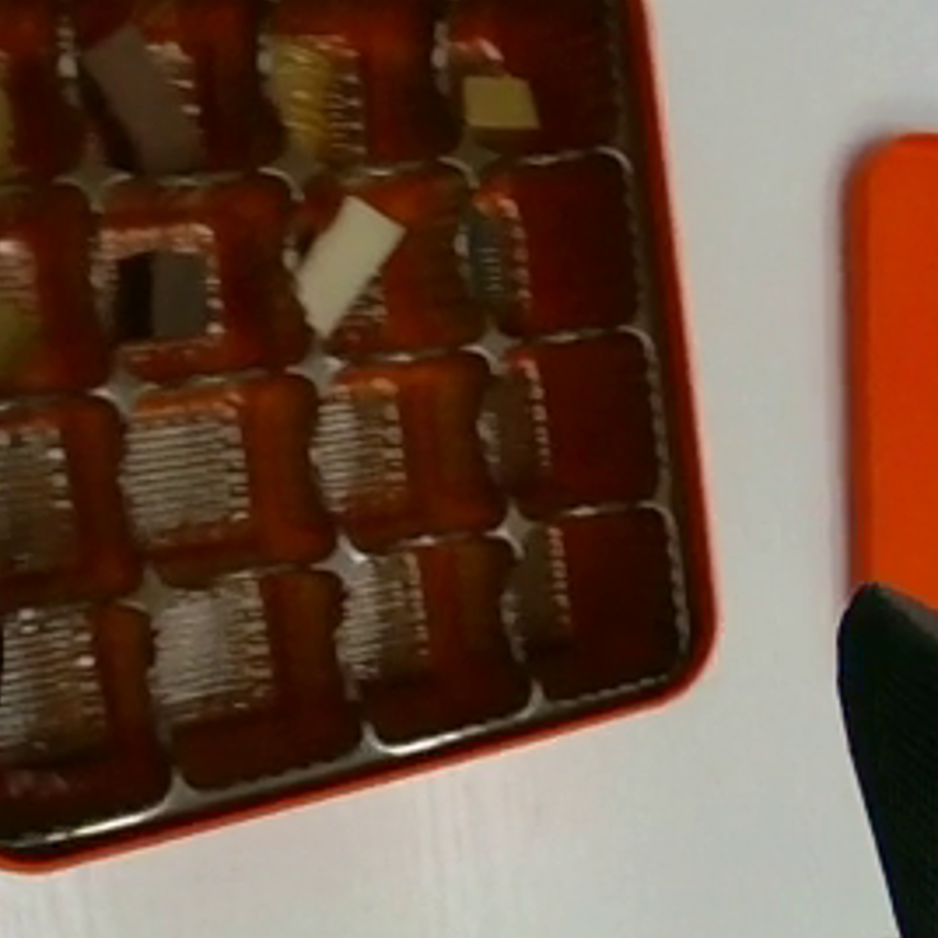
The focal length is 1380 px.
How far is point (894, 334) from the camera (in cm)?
42.4
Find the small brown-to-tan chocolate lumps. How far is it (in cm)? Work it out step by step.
Pixel: (351, 260)
Edge pixels: (306, 308), (380, 214)
Apparent size = √((380 − 306)² + (308 − 214)²) = 120 px
Physical size ≈ 2.9 cm
Distance = focal length × physical size / apparent size = 1380 × 2.9 / 120 = 33.4 cm
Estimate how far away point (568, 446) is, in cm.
33.4
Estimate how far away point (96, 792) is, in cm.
28.5
